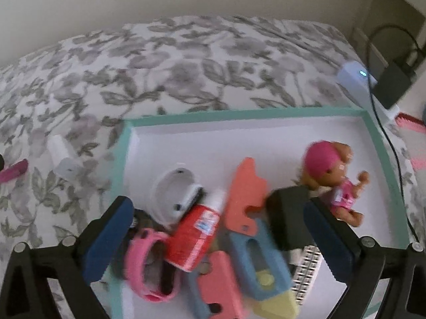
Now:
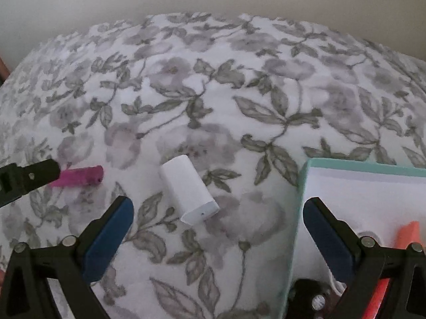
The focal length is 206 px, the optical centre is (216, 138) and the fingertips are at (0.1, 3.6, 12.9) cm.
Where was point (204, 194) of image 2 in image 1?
[64, 154]
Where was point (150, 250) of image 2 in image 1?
[52, 205]
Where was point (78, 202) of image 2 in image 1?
[15, 187]
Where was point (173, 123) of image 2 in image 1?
[65, 120]
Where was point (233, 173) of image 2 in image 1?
[95, 144]
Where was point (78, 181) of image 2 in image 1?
[14, 174]
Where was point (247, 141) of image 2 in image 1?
[106, 121]
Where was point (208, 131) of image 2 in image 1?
[83, 120]
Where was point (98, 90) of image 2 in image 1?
[24, 109]
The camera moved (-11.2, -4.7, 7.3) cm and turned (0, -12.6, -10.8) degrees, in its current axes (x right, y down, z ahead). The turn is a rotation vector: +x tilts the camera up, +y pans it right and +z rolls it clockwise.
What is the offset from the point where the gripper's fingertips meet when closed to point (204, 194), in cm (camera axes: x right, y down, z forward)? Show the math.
In image 1: (64, 154)
Lens distortion: too large to triangulate
Depth ~ 13.2 cm
Right of the camera = (x - centre x) * depth / focal length = (204 - 216) * 13.2 / 206 = -0.8 cm
Down from the camera = (y - centre y) * depth / focal length = (194 - 138) * 13.2 / 206 = 3.6 cm
Offset = (right, down, depth) - fingertips = (-0.8, 3.6, 13.2) - (0.1, 3.6, 12.9) = (-0.9, 0.0, 0.3) cm
Would the fingertips close on that exact spot? yes
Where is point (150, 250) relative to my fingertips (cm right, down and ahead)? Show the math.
In image 1: (52, 205)
Lens distortion: large, but it mostly cancels out here
With the camera's turn undone = (52, 205) rotated by (0, 12.6, 10.8) degrees = (108, 172)
Disparity in y = 172 - 250 = -78 px
Pixels from centre = 172 - 138 = 34 px
Depth = (focal length * move down - pixels from centre * move ahead) / disparity = (206 * (-4.7) - 34 * 7.3) / (-78) = (-968.2 - 248.2) / (-78) = -1216.4 / (-78) = 15.6 cm
Right of the camera ~ -5.9 cm
Down from the camera ~ 9.9 cm
Offset = (right, down, depth) - fingertips = (-5.9, 9.9, 15.6) - (0.1, 3.6, 12.9) = (-6.0, 6.3, 2.7) cm
Would the fingertips close on that exact spot? no
